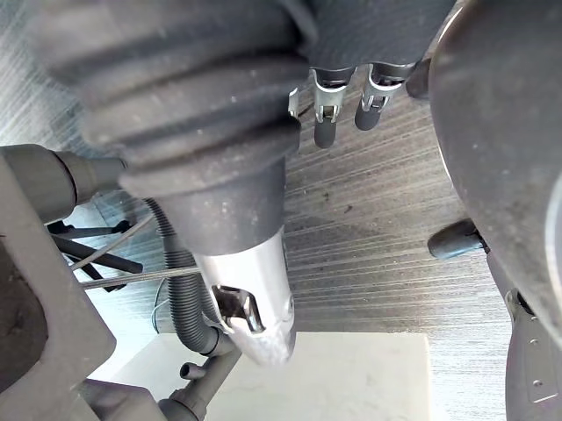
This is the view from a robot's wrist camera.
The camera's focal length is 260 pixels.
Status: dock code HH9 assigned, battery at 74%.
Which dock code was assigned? The assigned dock code is HH9.
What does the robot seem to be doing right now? No clear task; its hand looks empty.
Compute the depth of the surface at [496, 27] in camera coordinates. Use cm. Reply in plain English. Roughly 7.9 cm from the viewpoint.
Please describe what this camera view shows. Dark grey and silver mechanical parts, including a ribbed sleeve and some finger-like tips, fill much of the view. Behind them is a grey surface with fine streaks, and a plain off-white panel lies along the bottom. Cables and a corrugated black hose run along the left side.
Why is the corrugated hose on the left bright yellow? It isn't yellow; it's black or dark grey.
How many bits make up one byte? Eight bits
